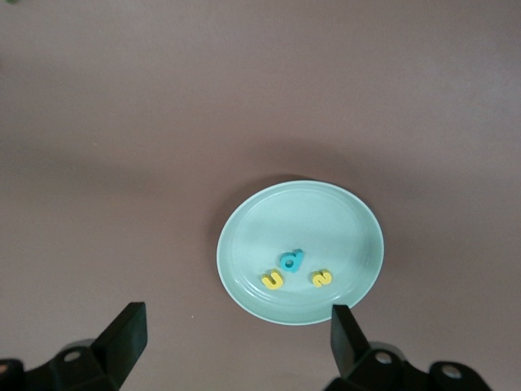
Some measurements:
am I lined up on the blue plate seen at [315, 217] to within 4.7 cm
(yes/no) No.
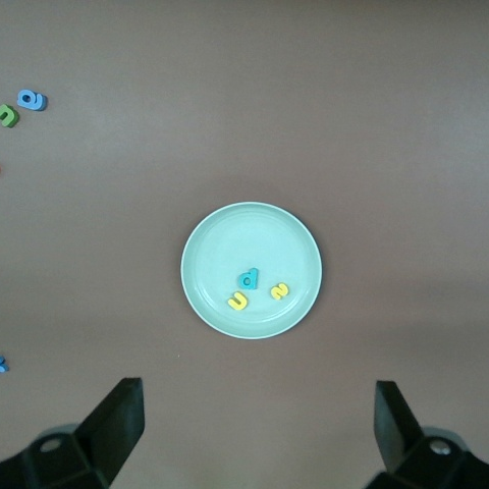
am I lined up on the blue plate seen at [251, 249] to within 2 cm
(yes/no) No.
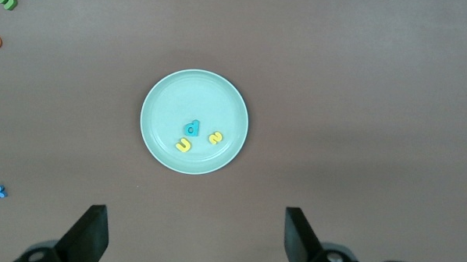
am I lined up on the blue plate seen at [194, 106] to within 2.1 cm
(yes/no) No.
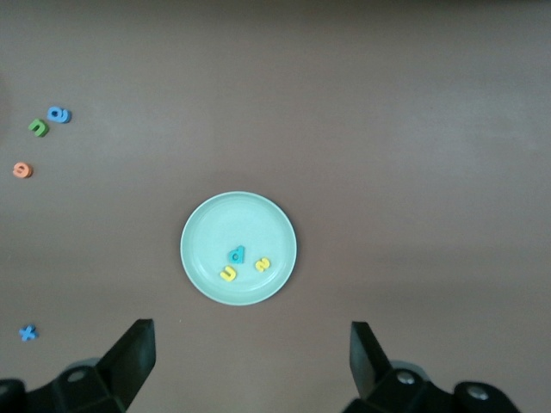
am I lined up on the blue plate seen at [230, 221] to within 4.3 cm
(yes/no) No.
